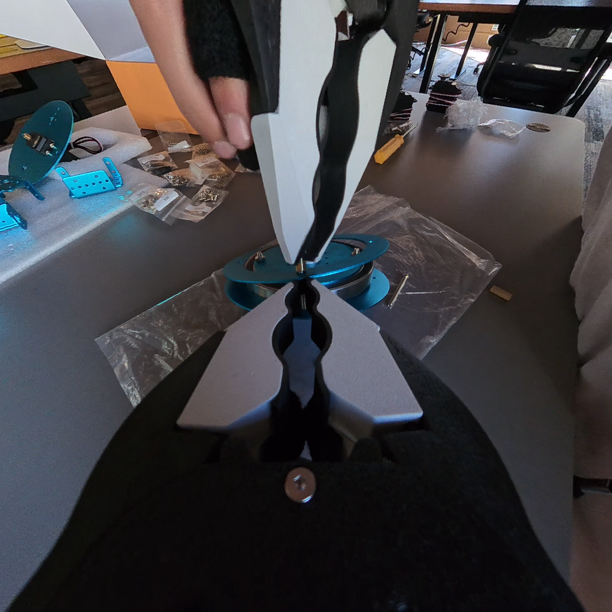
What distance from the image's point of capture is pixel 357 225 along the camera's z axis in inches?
10.71

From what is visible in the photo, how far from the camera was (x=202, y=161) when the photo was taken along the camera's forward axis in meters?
0.336

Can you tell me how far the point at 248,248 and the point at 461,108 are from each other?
1.377ft

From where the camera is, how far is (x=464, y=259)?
243mm

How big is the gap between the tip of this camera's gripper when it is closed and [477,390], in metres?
0.136

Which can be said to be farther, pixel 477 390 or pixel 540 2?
pixel 540 2

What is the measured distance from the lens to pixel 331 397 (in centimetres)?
7.1

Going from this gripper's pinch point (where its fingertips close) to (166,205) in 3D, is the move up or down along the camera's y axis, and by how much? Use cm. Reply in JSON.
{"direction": "up", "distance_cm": 9.7}

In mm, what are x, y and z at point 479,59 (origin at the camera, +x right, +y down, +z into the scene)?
(2346, -3328, 3471)

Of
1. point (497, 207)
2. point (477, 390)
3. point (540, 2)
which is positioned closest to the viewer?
point (477, 390)

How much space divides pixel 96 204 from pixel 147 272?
0.139 m

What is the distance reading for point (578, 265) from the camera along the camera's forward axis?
22.0cm

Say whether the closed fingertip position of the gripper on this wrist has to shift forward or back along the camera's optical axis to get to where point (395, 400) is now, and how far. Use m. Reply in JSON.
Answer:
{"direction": "back", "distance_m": 0.082}

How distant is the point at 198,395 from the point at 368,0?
15.6cm

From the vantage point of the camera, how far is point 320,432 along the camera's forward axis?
157 mm

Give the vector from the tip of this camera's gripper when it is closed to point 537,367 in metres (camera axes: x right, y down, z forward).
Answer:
(0.163, 0.057, 0.028)

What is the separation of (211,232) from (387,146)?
270mm

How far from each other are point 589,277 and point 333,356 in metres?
0.238

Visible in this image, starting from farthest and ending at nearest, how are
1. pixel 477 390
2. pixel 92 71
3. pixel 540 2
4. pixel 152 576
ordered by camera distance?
pixel 92 71
pixel 540 2
pixel 477 390
pixel 152 576

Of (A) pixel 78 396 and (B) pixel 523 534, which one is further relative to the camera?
(A) pixel 78 396

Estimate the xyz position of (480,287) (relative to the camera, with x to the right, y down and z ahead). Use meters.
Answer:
(0.151, -0.016, 0.223)

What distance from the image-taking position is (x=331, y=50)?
94 millimetres

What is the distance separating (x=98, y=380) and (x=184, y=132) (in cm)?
38.0

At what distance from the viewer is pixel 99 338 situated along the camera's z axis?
19.7 cm

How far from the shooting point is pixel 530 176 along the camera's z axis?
0.331 m

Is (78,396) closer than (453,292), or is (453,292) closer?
(78,396)

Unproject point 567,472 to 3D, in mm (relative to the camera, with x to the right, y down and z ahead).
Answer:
(146, 93, 144)
